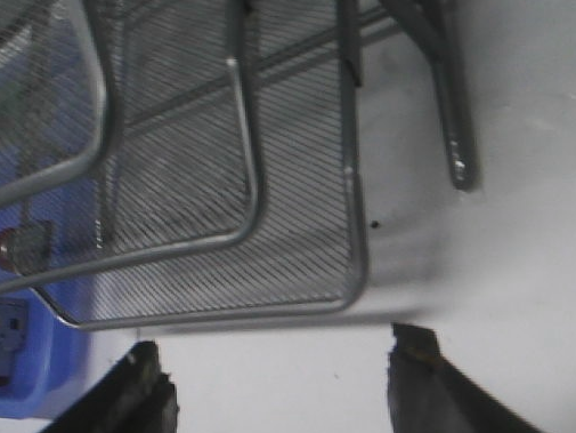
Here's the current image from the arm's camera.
How much farther off is the spot at pixel (213, 290) than the spot at pixel (350, 112)? Tell me briefly.
Around 0.126 m, I think.

Does the spot at pixel (203, 263) fall at a range of less than 0.8 m from the camera? Answer yes or no.
yes

Which of the spot at pixel (30, 243) or the spot at pixel (390, 165) is the shorter distance from the camera? Tell me briefly.
I'd say the spot at pixel (390, 165).

I need to know if the spot at pixel (22, 225) is closer than 0.6 m to the camera. Answer yes or no.
yes

How far away from the viewer does the spot at pixel (290, 123) sit? Tell me briefly.
It's about 0.323 m away.

How distant is the spot at pixel (390, 165) from the spot at pixel (350, 112)? Tell me briefly.
It's about 0.075 m.

What distance separates the spot at pixel (213, 290) from the spot at pixel (22, 225)? Tell me briefly.
Around 0.142 m.

